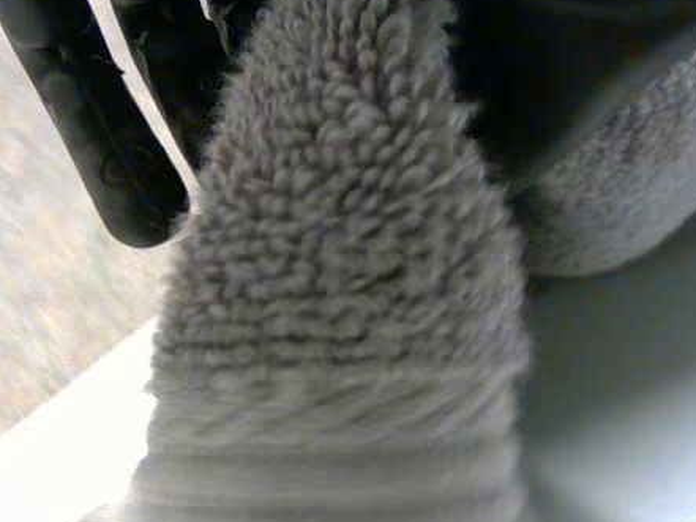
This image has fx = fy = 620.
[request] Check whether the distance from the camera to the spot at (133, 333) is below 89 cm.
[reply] Yes.
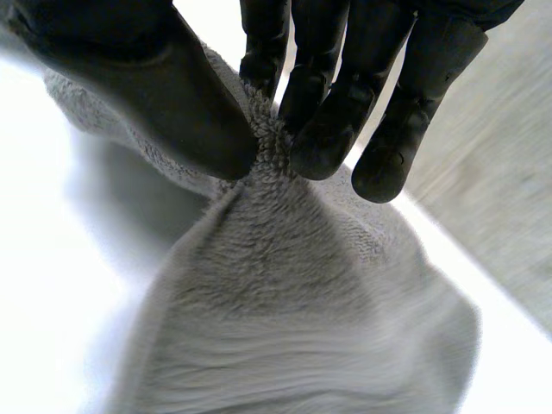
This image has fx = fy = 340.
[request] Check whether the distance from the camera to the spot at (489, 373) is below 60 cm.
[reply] Yes.
